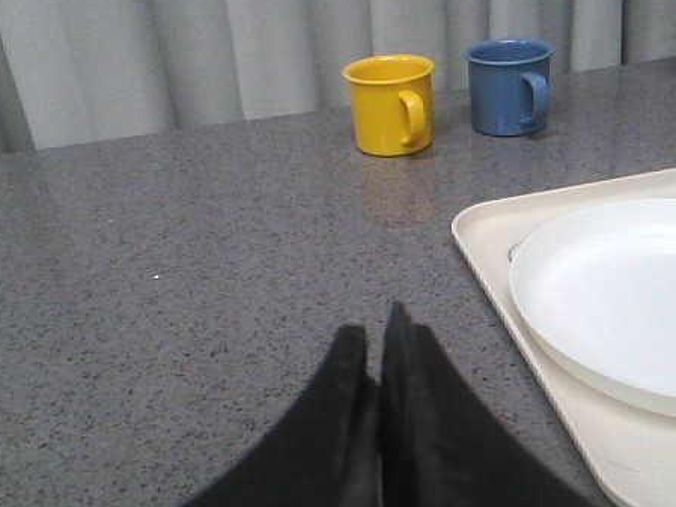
Q1. Is pixel (x=497, y=118) farther from the camera than pixel (x=545, y=414)?
A1. Yes.

Q2. Work out which of pixel (x=238, y=60) and pixel (x=152, y=352) is closer to the camera.
A2. pixel (x=152, y=352)

Q3. From where the camera stands, is pixel (x=514, y=349) or pixel (x=505, y=215) closer?
A3. pixel (x=514, y=349)

Q4. What depth would a depth sensor at the camera report for pixel (x=526, y=440) (cm)?
A4. 32.4

